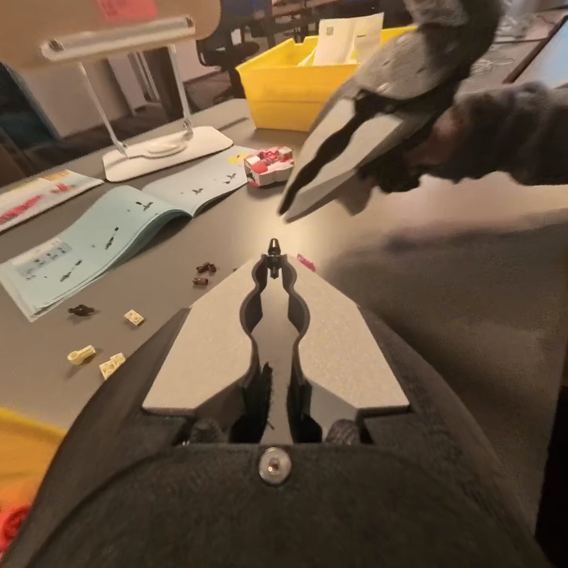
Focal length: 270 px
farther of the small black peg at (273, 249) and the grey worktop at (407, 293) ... the grey worktop
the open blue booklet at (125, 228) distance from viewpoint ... 11.8 in
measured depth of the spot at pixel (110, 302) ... 9.6 in
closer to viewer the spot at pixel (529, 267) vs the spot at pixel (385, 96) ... the spot at pixel (385, 96)
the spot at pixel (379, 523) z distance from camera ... 1.7 in
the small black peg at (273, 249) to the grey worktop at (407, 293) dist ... 5.3 in
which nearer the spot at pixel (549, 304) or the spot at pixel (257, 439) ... the spot at pixel (257, 439)
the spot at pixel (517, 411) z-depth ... 6.2 in
